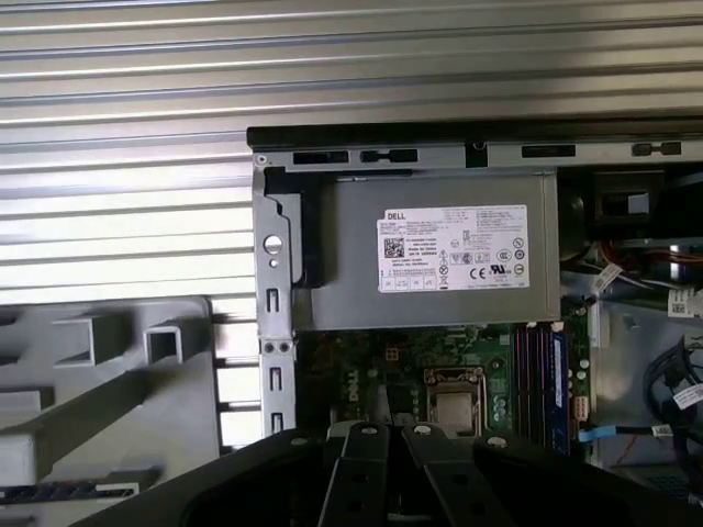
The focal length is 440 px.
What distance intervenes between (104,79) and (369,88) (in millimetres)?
231

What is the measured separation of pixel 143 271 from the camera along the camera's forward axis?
379 millimetres

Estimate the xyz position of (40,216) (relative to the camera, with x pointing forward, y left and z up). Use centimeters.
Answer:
(37.9, 27.6, 4.5)

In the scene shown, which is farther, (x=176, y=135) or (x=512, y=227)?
(x=176, y=135)

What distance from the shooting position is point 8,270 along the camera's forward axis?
380mm

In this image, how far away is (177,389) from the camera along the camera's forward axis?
0.377 meters

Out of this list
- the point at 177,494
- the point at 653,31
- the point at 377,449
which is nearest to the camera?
the point at 177,494

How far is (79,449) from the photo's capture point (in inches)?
14.80

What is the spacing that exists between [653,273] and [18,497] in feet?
1.866

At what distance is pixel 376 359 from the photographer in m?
0.365

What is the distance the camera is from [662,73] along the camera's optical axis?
0.368m

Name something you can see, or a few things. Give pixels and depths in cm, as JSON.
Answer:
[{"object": "green motherboard", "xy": [363, 373], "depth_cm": 36.7}, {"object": "power supply", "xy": [438, 251], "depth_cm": 22.3}, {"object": "processor socket", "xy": [453, 396], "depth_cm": 36.4}, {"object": "thin bluish stick", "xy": [558, 378], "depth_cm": 34.7}]

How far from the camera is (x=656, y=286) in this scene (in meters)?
0.341

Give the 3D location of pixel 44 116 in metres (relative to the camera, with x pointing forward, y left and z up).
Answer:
(0.376, 0.270, 0.133)

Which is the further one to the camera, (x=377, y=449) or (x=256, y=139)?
(x=256, y=139)

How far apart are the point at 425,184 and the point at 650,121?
11.4cm

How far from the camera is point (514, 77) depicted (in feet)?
1.213

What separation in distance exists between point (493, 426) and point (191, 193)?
0.329m
